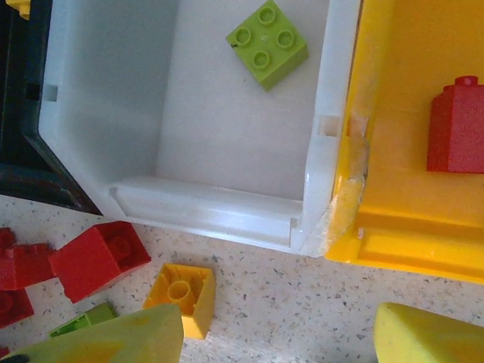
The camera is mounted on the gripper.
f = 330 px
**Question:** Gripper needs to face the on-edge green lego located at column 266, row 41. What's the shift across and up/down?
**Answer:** I'd say 0.5 centimeters to the left and 6.9 centimeters up.

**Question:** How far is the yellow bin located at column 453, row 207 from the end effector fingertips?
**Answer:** Close to 13.0 centimeters.

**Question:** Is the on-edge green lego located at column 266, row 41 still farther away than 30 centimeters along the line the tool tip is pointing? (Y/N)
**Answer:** N

